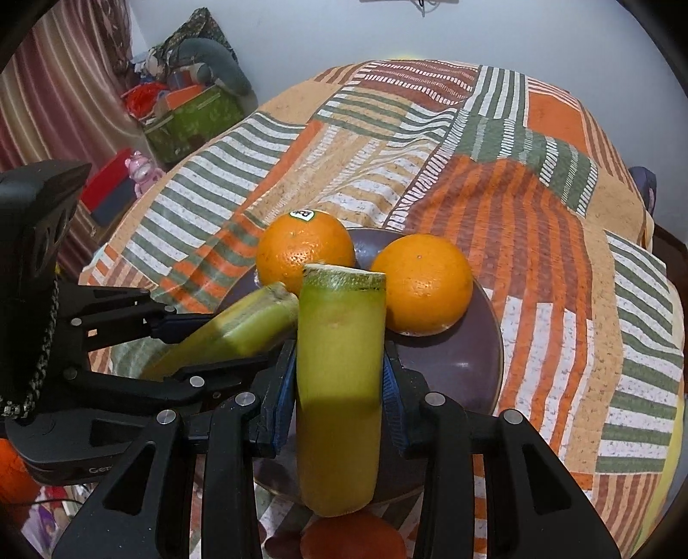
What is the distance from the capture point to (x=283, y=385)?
0.086 meters

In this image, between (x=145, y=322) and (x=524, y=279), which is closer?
(x=145, y=322)

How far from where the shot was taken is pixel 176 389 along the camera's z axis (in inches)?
3.56

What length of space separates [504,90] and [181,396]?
56.6cm

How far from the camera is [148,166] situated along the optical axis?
66.4 cm

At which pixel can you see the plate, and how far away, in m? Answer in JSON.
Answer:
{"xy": [456, 366], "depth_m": 0.139}

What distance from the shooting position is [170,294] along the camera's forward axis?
21.4cm

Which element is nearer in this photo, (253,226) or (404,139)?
(253,226)

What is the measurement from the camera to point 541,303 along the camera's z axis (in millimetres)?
142

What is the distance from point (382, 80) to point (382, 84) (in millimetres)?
13

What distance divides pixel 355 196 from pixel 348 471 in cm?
21.0

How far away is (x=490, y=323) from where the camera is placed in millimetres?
142

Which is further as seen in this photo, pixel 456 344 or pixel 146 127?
pixel 146 127

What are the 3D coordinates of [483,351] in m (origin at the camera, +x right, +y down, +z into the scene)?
(0.086, 0.039, 0.135)

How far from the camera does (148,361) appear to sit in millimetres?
182

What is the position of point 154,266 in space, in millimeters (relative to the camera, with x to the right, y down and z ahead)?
(-222, -23, 269)

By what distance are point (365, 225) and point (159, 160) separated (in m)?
1.644

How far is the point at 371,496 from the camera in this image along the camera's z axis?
8.8 centimetres
